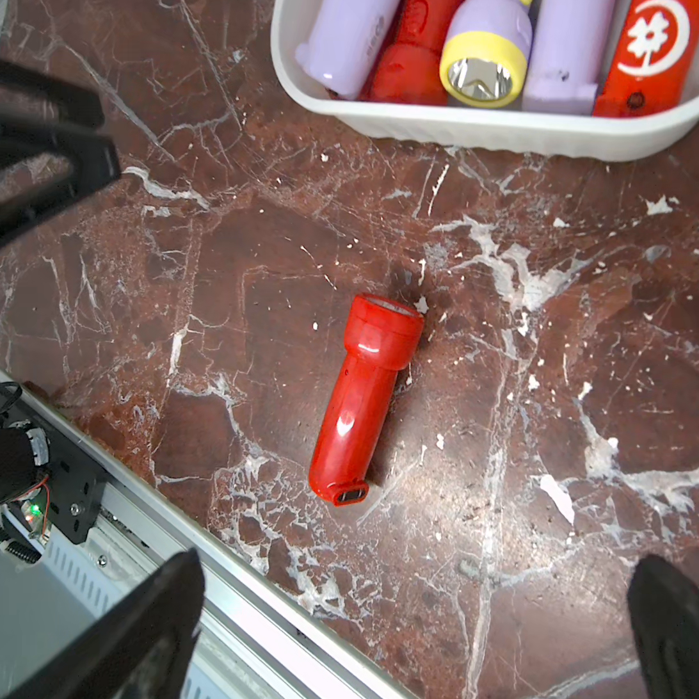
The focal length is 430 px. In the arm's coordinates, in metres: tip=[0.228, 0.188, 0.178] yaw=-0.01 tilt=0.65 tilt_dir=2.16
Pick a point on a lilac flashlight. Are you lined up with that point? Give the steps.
Lilac flashlight: at (338, 52)
Spot straight below the gripper: (531, 436)
Error right in the picture ≈ -0.089 m
Error up in the picture ≈ 0.197 m
Picture right, in the arm's axes = (cos(yaw), sin(yaw)) = (cos(-0.01), sin(-0.01)) = (1.000, -0.010)
Picture up, in the arm's axes = (-sin(yaw), cos(yaw)) = (0.010, 1.000)
Move = error right × picture right + error up × picture up = -0.089 × (1.000, -0.010) + 0.197 × (0.010, 1.000) = (-0.087, 0.198) m
Target = tip + move = (0.228, 0.188) + (-0.087, 0.198) = (0.141, 0.386) m
Length of the move = √((-0.087)² + 0.198²) = 0.216 m
Lined up (within 0.02 m)? 0.216 ≥ 0.02, so no
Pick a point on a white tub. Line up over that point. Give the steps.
White tub: at (513, 123)
Spot straight below the gripper: (531, 436)
Error right in the picture ≈ 0.004 m
Error up in the picture ≈ 0.142 m
Picture right, in the arm's axes = (cos(yaw), sin(yaw)) = (cos(-0.01), sin(-0.01)) = (1.000, -0.010)
Picture up, in the arm's axes = (-sin(yaw), cos(yaw)) = (0.010, 1.000)
Move = error right × picture right + error up × picture up = 0.004 × (1.000, -0.010) + 0.142 × (0.010, 1.000) = (0.005, 0.142) m
Target = tip + move = (0.228, 0.188) + (0.005, 0.142) = (0.233, 0.330) m
Length of the move = √(0.005² + 0.142²) = 0.142 m
Lined up already (within 0.02 m)? 0.142 ≥ 0.02, so no
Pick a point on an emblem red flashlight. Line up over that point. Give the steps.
Emblem red flashlight: at (663, 22)
Spot straight below the gripper: (531, 436)
Error right in the picture ≈ 0.068 m
Error up in the picture ≈ 0.188 m
Picture right, in the arm's axes = (cos(yaw), sin(yaw)) = (cos(-0.01), sin(-0.01)) = (1.000, -0.010)
Picture up, in the arm's axes = (-sin(yaw), cos(yaw)) = (0.010, 1.000)
Move = error right × picture right + error up × picture up = 0.068 × (1.000, -0.010) + 0.188 × (0.010, 1.000) = (0.070, 0.187) m
Target = tip + move = (0.228, 0.188) + (0.070, 0.187) = (0.298, 0.375) m
Length of the move = √(0.070² + 0.187²) = 0.200 m
Lined up already (within 0.02 m)? 0.200 ≥ 0.02, so no
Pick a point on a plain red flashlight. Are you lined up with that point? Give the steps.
Plain red flashlight: at (385, 324)
Spot straight below the gripper: (531, 436)
Error right in the picture ≈ -0.073 m
Error up in the picture ≈ 0.060 m
Picture right, in the arm's axes = (cos(yaw), sin(yaw)) = (cos(-0.01), sin(-0.01)) = (1.000, -0.010)
Picture up, in the arm's axes = (-sin(yaw), cos(yaw)) = (0.010, 1.000)
Move = error right × picture right + error up × picture up = -0.073 × (1.000, -0.010) + 0.060 × (0.010, 1.000) = (-0.072, 0.061) m
Target = tip + move = (0.228, 0.188) + (-0.072, 0.061) = (0.156, 0.249) m
Length of the move = √((-0.072)² + 0.061²) = 0.094 m
Lined up (within 0.02 m)? 0.094 ≥ 0.02, so no
